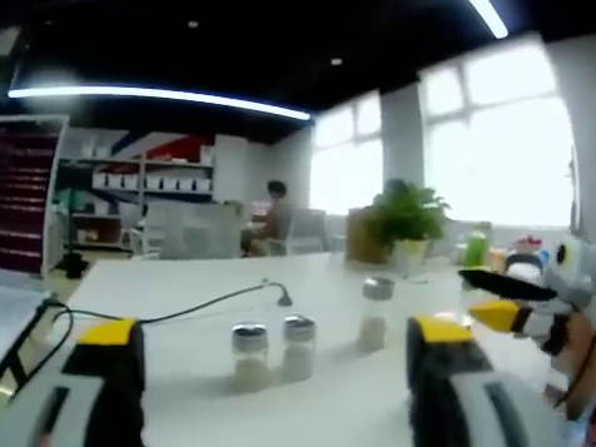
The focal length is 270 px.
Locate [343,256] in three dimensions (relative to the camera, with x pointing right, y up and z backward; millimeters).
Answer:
(242, -172, -1364)

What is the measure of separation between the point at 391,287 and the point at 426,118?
9.219 ft

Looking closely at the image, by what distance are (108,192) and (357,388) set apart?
5167 millimetres

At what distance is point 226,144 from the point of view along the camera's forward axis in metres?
5.093

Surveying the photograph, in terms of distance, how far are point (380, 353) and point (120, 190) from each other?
504.1cm

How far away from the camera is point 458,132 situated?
7.298 feet

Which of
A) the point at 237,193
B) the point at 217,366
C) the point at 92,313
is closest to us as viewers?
the point at 217,366

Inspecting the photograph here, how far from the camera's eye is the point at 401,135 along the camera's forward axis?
9.338 feet

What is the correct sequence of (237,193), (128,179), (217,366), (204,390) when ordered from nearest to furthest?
1. (204,390)
2. (217,366)
3. (128,179)
4. (237,193)

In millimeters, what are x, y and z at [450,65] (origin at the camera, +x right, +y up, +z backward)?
(1729, 1684, -2139)

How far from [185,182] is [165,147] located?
0.858 meters

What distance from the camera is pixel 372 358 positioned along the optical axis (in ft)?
1.257

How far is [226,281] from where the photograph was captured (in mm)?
816

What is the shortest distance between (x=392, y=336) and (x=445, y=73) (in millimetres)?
2939

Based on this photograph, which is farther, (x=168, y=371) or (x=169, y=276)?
(x=169, y=276)

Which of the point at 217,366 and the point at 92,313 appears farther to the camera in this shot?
the point at 92,313

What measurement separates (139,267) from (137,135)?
461.4cm

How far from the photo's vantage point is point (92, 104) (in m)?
3.401

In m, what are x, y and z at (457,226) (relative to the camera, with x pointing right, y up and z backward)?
(0.818, -0.024, -1.161)

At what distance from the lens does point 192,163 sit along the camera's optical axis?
4.623m

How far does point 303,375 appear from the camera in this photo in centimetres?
33.2

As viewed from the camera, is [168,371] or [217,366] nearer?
[168,371]

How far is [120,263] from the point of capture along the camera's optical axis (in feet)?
2.809
